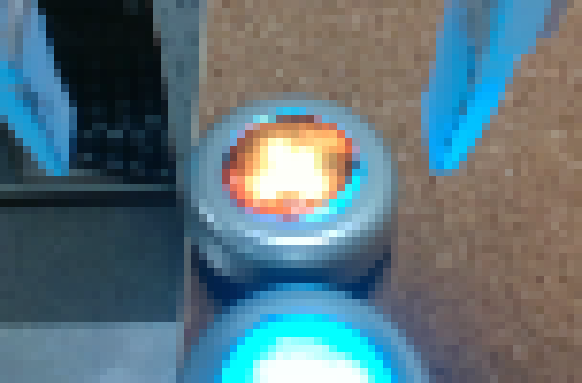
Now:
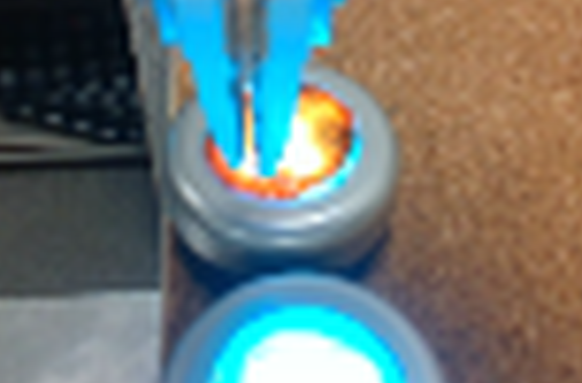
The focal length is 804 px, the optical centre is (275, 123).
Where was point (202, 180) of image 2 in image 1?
[218, 199]
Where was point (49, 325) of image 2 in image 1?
[75, 352]
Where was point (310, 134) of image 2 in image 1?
[316, 161]
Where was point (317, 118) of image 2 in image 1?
[324, 148]
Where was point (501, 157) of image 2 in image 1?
[496, 189]
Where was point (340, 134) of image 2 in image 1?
[343, 161]
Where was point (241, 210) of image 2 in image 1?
[252, 228]
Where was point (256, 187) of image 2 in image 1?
[266, 207]
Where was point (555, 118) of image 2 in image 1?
[549, 155]
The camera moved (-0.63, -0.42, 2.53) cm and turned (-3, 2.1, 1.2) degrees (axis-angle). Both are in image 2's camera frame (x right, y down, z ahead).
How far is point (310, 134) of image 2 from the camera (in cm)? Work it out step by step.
Match in image 1: (316, 161)
Lens distortion: small
Corrected for the turn = (316, 161) rotated by (3, -2.1, -1.2) degrees = (287, 118)
Disparity in x = 287 - 310 = -23 px
Pixels from centre = 287 - 275 = 12 px
Depth = (focal length · move right - pixels from centre · move ahead) / disparity = (804 · (-0.63) - 12 · 2.53) / (-23) = (-506.52 - 30.36) / (-23) = -536.88 / (-23) = 23.3 cm
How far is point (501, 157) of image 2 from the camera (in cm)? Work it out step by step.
Match in image 1: (496, 189)
Lens distortion: small
Corrected for the turn = (496, 189) rotated by (3, -2.1, -1.2) degrees = (465, 142)
Disparity in x = 465 - 501 = -36 px
Pixels from centre = 465 - 275 = 190 px
Depth = (focal length · move right - pixels from centre · move ahead) / disparity = (804 · (-0.63) - 190 · 2.53) / (-36) = (-506.52 - 480.7) / (-36) = -987.22 / (-36) = 27.4 cm
